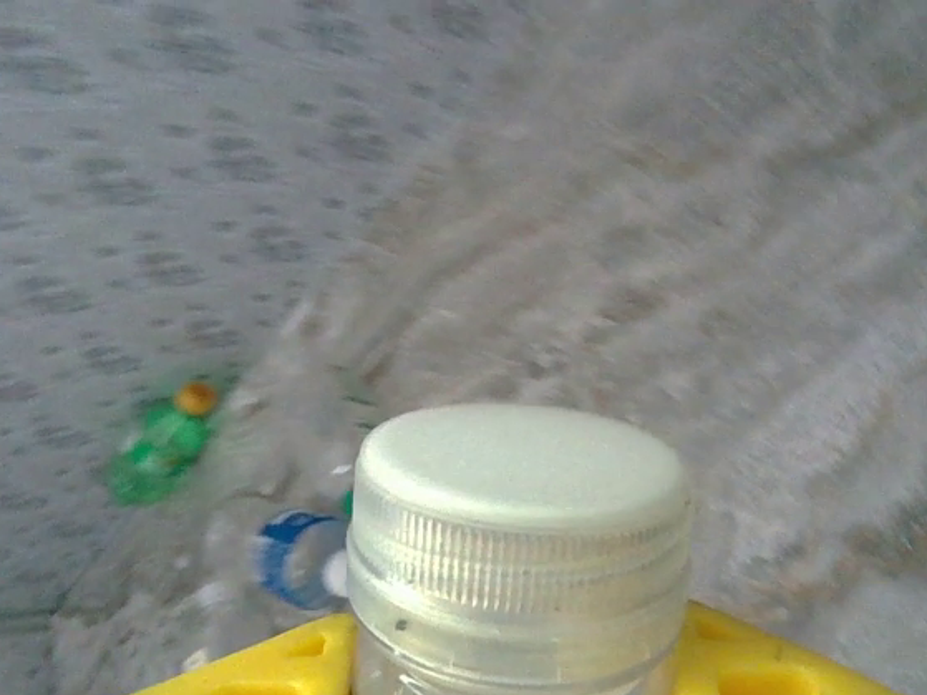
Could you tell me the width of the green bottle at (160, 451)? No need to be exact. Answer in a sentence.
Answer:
To grasp the green bottle at (160, 451), the gripper must open about 6 centimetres.
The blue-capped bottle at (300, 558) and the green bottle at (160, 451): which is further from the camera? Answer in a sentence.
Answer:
Between the blue-capped bottle at (300, 558) and the green bottle at (160, 451), the object deeper in the scene is the green bottle.
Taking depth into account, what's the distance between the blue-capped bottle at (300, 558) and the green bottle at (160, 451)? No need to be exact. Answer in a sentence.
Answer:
The straight-line distance between the blue-capped bottle at (300, 558) and the green bottle at (160, 451) is 26 centimetres.
